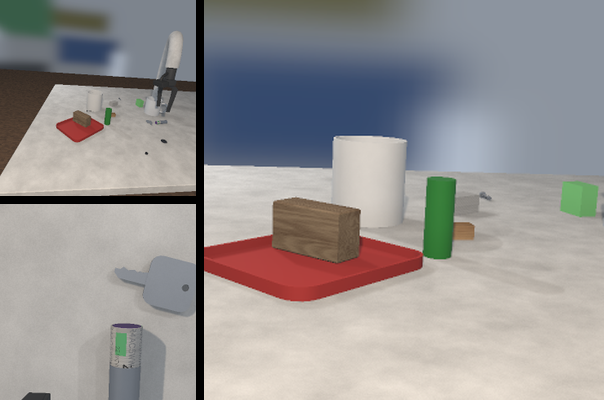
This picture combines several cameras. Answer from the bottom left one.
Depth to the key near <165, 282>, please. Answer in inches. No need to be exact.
8 inches.

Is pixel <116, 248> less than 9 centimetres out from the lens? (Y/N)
N.

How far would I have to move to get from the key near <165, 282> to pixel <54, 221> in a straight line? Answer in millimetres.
71 millimetres.

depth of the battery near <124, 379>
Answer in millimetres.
192 millimetres.

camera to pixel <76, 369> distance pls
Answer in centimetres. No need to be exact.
21 centimetres.

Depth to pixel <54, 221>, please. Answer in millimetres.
206 millimetres.

